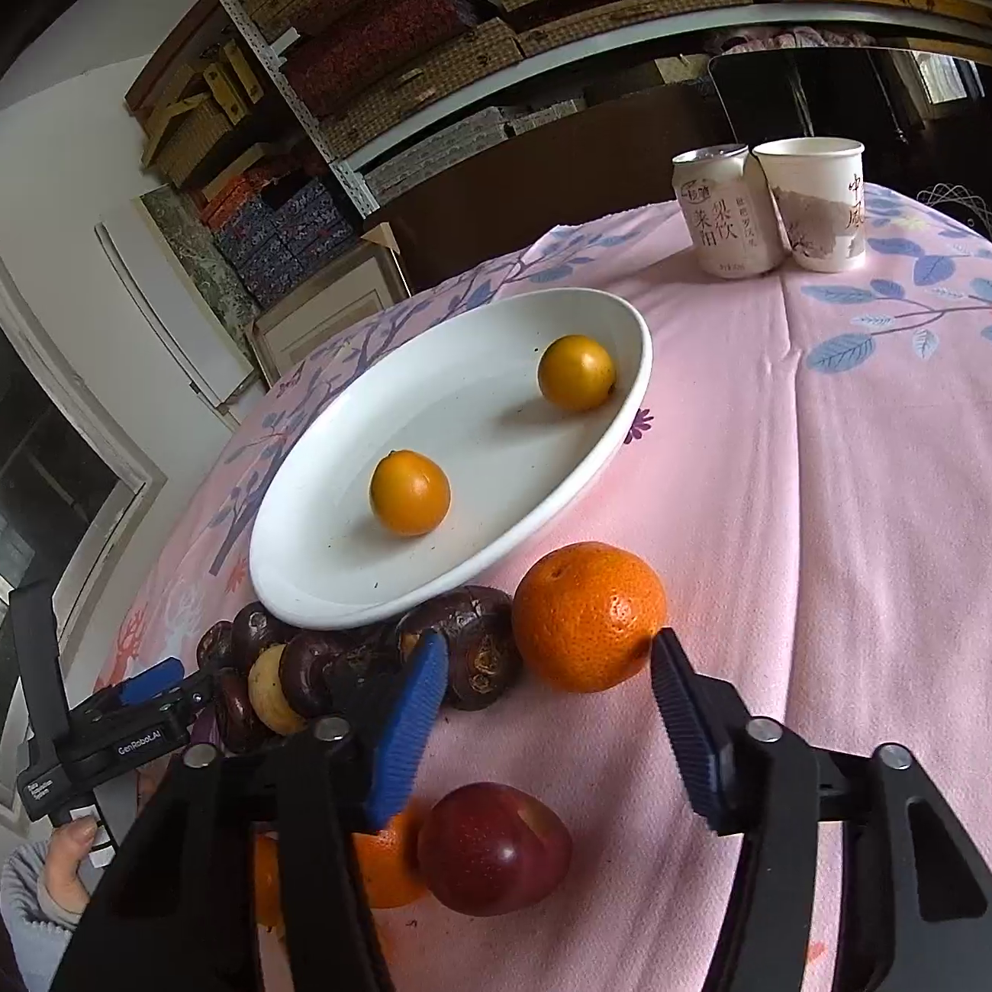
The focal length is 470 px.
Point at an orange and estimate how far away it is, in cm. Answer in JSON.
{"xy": [587, 615], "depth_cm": 12.4}
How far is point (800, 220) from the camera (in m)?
0.21
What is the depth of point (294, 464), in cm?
29.5
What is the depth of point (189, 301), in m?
1.05
